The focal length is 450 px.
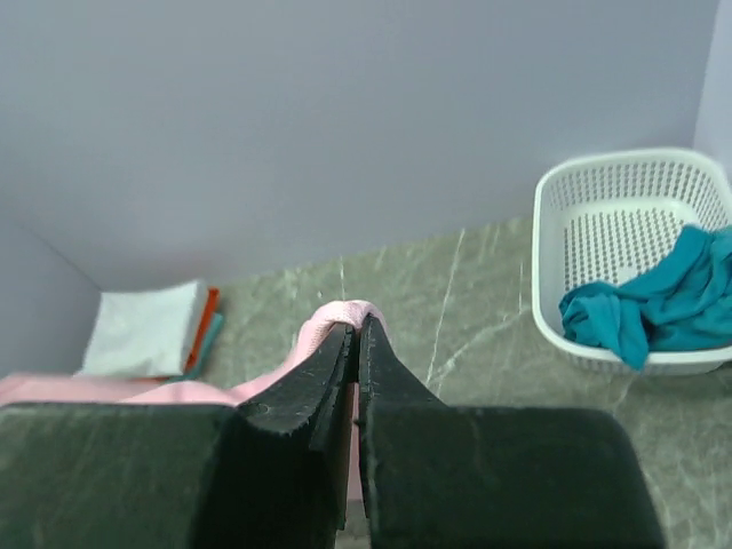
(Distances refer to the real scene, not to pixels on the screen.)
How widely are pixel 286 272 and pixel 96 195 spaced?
1.212ft

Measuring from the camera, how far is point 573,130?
662mm

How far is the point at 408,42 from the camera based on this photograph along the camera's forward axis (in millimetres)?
581

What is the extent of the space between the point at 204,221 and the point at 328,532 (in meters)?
0.84

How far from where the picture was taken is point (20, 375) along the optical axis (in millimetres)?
828

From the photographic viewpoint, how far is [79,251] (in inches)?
36.53

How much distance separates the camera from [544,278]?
604 mm

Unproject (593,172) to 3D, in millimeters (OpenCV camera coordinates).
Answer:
(343, -158, 702)

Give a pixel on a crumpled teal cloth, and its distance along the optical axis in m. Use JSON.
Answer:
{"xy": [652, 302], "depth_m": 0.526}

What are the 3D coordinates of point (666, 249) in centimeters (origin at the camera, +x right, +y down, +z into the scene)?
(41.7, -3.2, 63.8)

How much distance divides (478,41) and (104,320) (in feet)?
2.68

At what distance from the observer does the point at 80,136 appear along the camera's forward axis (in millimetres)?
715

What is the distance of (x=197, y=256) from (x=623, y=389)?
30.83 inches

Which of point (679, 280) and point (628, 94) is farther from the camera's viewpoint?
point (628, 94)

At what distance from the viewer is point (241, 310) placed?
882 mm

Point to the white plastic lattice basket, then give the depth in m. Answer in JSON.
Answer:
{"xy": [572, 206], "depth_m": 0.729}

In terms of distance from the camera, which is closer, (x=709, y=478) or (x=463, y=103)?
(x=709, y=478)

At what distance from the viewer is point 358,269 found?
84.4 cm

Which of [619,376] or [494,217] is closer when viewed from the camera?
[619,376]
